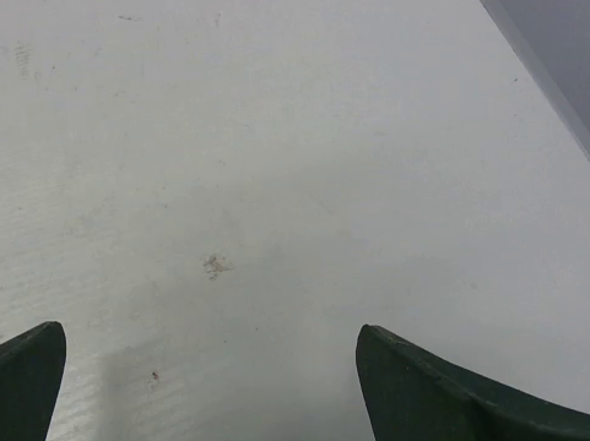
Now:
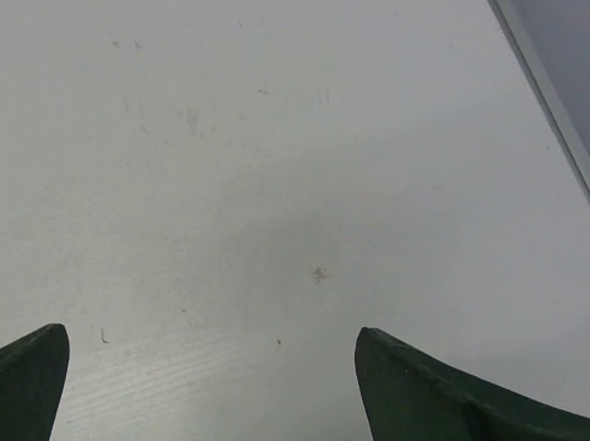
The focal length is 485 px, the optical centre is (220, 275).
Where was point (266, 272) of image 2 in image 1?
[134, 267]
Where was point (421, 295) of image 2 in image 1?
[369, 287]
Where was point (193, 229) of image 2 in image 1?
[19, 209]
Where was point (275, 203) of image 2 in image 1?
[145, 166]
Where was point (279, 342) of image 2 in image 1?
[155, 375]
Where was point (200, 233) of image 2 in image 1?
[31, 214]
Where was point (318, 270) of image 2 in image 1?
[213, 258]
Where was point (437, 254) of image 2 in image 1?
[386, 225]
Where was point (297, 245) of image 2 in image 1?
[180, 224]
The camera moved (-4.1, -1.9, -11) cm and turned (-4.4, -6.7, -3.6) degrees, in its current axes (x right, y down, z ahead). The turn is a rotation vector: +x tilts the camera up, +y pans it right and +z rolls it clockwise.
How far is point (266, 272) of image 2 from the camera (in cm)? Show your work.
Same point in image 1: (134, 267)
Lens distortion: small
With the camera's turn undone = (134, 267) rotated by (4.4, 6.7, 3.6) degrees = (193, 226)
Parallax in x = 193 - 266 = -73 px
Pixels from centre = 193 - 220 = -27 px
Depth = (focal length * move right - pixels from centre * move ahead) / parallax = (485 * (-4.1) - (-27) * (-11)) / (-73) = (-1988.5 - 297) / (-73) = -2285.5 / (-73) = 31.3 cm
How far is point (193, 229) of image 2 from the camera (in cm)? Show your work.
Same point in image 1: (19, 209)
Lens distortion: small
With the camera's turn undone = (19, 209) rotated by (4.4, 6.7, 3.6) degrees = (86, 163)
Parallax in x = 86 - 193 = -107 px
Pixels from centre = 86 - 220 = -134 px
Depth = (focal length * move right - pixels from centre * move ahead) / parallax = (485 * (-4.1) - (-134) * (-11)) / (-107) = (-1988.5 - 1474) / (-107) = -3462.5 / (-107) = 32.4 cm
